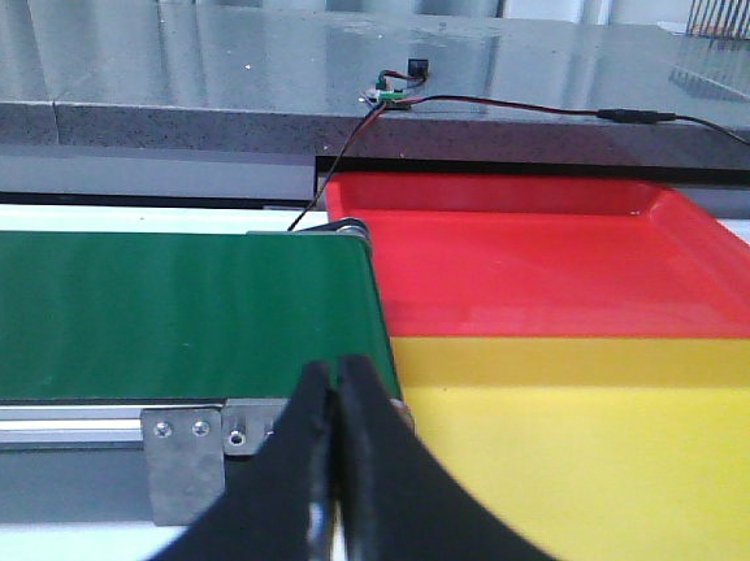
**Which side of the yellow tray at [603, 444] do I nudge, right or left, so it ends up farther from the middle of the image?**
left

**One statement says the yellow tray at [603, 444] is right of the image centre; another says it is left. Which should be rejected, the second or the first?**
the second

